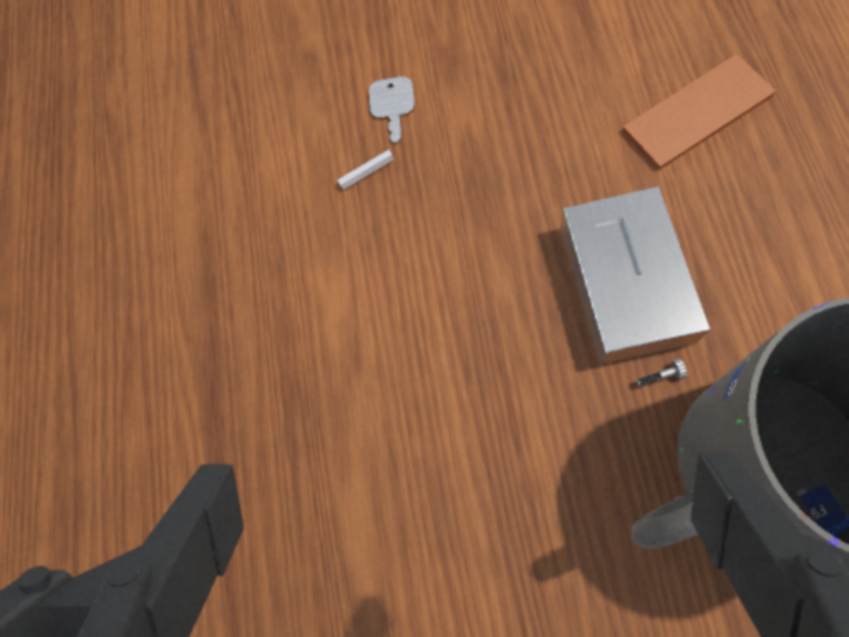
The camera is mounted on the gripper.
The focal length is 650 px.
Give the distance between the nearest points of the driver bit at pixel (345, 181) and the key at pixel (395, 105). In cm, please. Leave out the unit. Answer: 0.7
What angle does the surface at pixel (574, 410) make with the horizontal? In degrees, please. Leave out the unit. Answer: 0
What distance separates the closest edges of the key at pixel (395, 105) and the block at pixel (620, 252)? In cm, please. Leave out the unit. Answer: 10.8
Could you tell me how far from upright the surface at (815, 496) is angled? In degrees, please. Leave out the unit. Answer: 90
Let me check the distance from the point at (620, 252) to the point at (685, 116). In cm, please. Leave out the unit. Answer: 9.8
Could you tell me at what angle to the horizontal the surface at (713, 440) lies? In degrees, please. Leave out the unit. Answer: 89
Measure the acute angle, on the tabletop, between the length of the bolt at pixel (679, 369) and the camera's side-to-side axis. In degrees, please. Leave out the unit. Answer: 18
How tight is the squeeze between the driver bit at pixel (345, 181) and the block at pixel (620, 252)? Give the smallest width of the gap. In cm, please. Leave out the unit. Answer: 10.3
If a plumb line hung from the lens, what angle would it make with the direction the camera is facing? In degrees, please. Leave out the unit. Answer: 20
